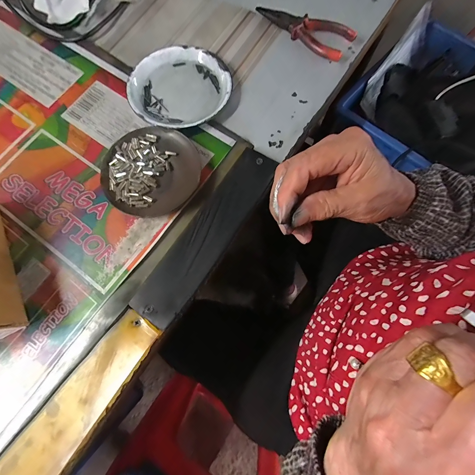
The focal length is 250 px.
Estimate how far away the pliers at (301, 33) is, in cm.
36.3
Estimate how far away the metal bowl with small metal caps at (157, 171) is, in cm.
30.5
